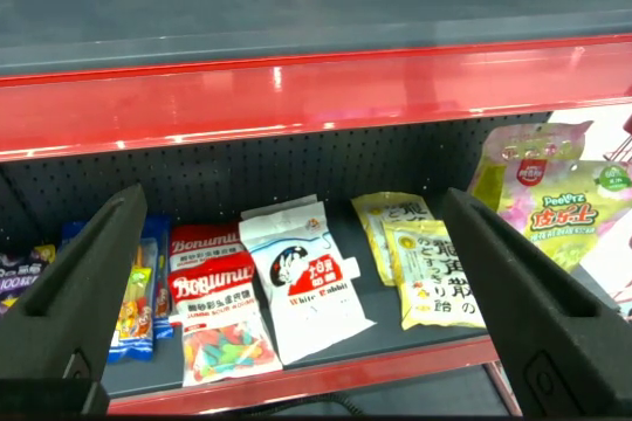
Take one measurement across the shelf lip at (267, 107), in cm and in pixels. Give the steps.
Physical size ≈ 3.7 cm
Endpoints: (264, 59), (270, 135)
Size in the image = sqrt((270 - 264)^2 + (135 - 59)^2) = 76 px
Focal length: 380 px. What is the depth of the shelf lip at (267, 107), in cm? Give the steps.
Depth = focal length * physical size / size in the image = 380 * 3.7 / 76 = 18.5 cm
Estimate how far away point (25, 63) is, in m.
0.180
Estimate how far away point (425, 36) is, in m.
0.199
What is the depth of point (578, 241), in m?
0.538
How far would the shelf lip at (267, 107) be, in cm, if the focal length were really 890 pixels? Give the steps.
Depth = focal length * physical size / size in the image = 890 * 3.7 / 76 = 43.3 cm
